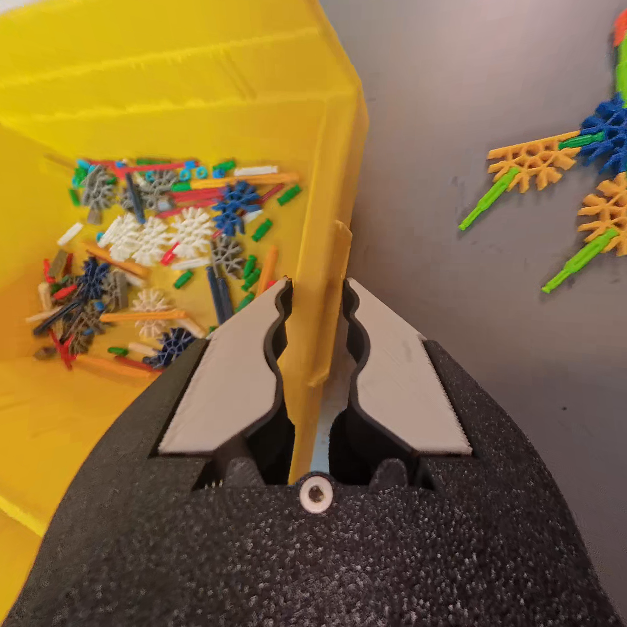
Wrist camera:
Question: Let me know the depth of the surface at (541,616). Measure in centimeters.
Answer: approx. 3.9 cm

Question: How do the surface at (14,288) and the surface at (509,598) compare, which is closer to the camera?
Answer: the surface at (509,598)

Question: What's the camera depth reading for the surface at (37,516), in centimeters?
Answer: approx. 12.7 cm

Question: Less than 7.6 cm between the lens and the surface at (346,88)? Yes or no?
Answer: no

